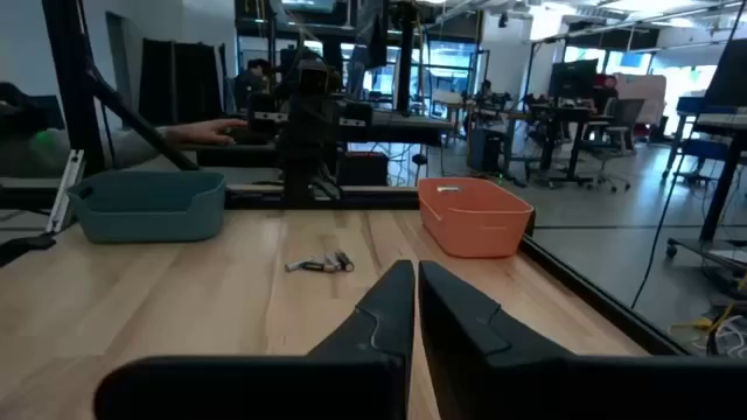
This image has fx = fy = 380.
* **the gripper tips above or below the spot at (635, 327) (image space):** above
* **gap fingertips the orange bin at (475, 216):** 17.6 in
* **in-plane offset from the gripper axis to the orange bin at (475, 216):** right: 5.0 in, down: 5.4 in
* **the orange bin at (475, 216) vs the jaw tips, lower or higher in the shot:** higher
